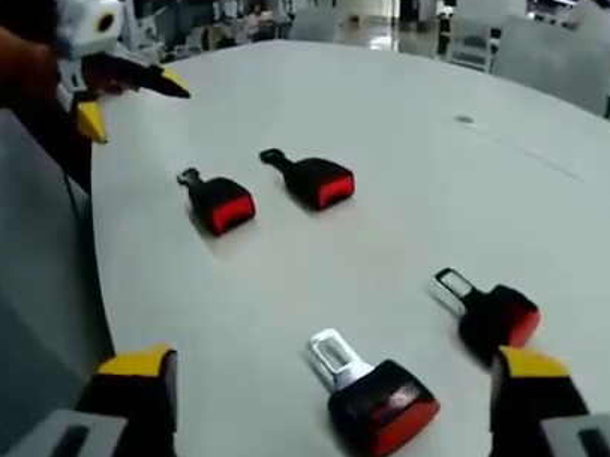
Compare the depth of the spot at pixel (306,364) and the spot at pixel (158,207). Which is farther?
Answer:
the spot at pixel (158,207)
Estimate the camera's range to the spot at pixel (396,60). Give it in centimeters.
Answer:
99.8 centimeters
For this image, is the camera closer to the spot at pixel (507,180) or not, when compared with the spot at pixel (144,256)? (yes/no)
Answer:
no
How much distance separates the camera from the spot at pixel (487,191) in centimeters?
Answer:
33.1 centimeters
